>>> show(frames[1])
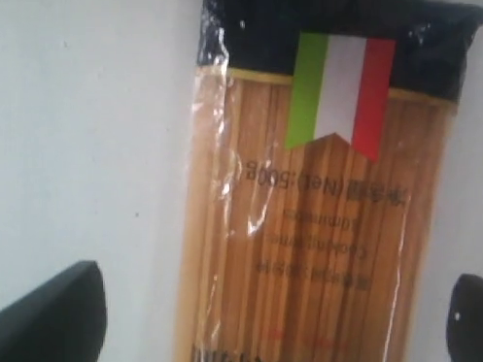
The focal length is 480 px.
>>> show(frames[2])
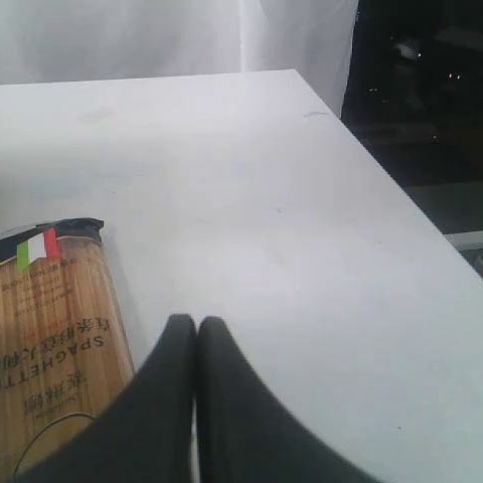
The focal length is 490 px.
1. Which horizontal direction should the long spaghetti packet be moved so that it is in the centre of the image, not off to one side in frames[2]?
right
